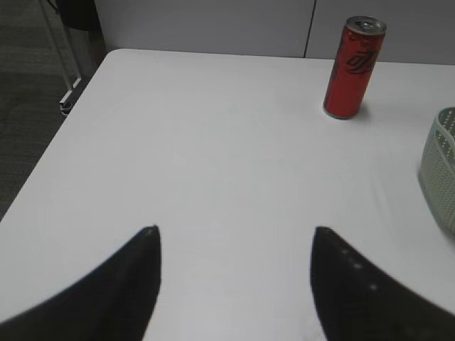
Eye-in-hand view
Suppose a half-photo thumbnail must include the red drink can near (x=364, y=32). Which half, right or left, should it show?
Right
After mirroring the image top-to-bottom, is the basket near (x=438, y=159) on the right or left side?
Right
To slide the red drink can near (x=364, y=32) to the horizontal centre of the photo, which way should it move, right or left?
Left
